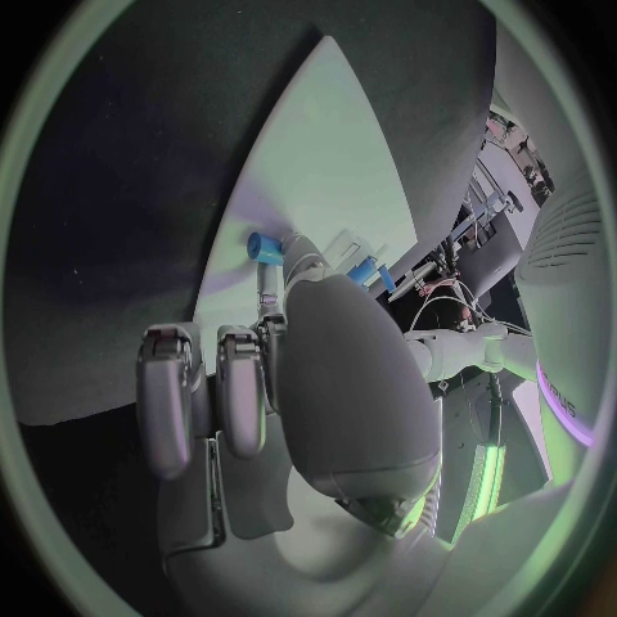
In this picture, how far from the camera is point (342,198) (centimetres)?
About 11.8 centimeters.
How much distance separates the camera from point (343,214) (centimetres)?
About 13.3 centimeters.
Is point (238,252) farther from the camera than point (201,217)? Yes or no?
Yes.
Check whether the distance from the camera to point (304,198) is below 17 centimeters. Yes or no?
Yes.
distance camera point (437,354)
Report lengths in centimetres.
About 33.9 centimeters.
